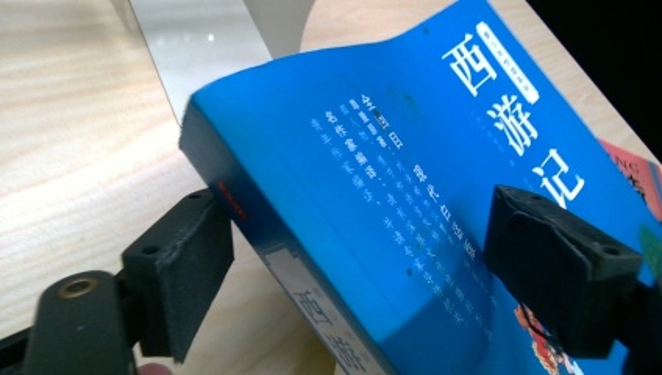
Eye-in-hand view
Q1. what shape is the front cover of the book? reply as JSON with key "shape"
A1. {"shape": "rectangle"}

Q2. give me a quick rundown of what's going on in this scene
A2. A thick blue paperback with white Chinese text is tilted between two black gripper fingers. Behind it is a light wood-grain surface, with a grey-white strip at the top left and something reddish partly hidden at the right edge.

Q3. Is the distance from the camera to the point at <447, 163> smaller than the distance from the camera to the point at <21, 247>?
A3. Yes.

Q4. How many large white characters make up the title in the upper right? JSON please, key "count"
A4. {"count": 3}

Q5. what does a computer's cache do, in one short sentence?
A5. It keeps frequently used data close at hand so it can be read faster.

